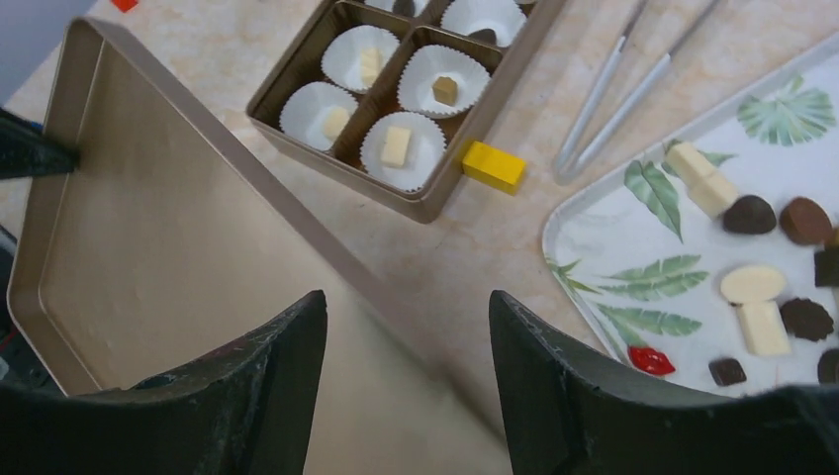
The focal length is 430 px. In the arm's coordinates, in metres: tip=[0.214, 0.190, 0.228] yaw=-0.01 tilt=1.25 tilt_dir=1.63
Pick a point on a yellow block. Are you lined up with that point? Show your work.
Yellow block: at (494, 167)
Spot straight below the gripper: (463, 361)
Gap right in the image: about 0.035 m
Gap up in the image: about 0.156 m
Image right, in the arm's axes = (cos(yaw), sin(yaw)) = (cos(-0.01), sin(-0.01)) = (1.000, -0.010)
Image up, in the arm's axes = (-sin(yaw), cos(yaw)) = (0.010, 1.000)
Move = gap right * image right + gap up * image up = 0.035 * (1.000, -0.010) + 0.156 * (0.010, 1.000) = (0.037, 0.156) m
New position = tip + move = (0.214, 0.190) + (0.037, 0.156) = (0.251, 0.346) m
Distance to move = sqrt(0.037^2 + 0.156^2) = 0.160 m
Lined up (within 0.02 m)? 0.160 >= 0.02, so no
